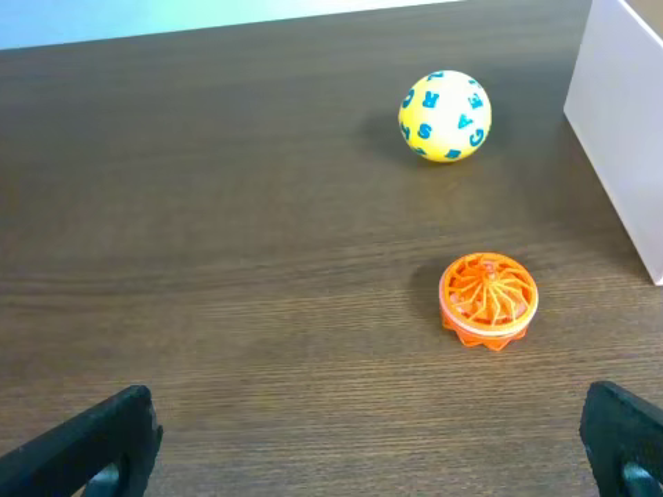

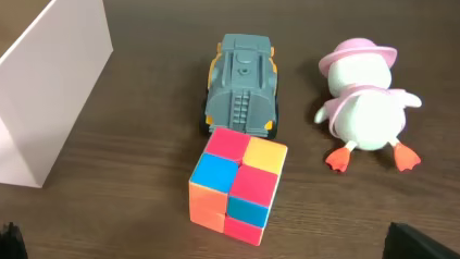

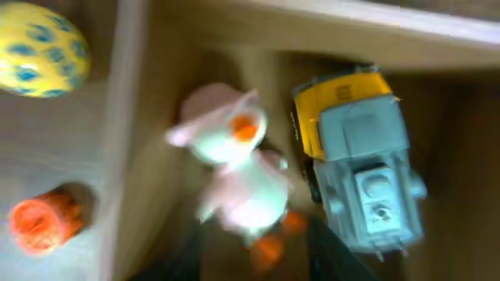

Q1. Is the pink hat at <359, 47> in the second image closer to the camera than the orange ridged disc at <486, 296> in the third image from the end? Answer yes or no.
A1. No

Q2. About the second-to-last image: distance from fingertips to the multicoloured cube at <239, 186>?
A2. Roughly 0.117 m

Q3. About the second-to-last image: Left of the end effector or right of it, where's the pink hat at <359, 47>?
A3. Right

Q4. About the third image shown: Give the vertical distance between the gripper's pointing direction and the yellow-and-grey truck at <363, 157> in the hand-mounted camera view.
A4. Up 0.011 m

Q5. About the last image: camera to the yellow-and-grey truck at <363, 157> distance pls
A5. Roughly 0.126 m

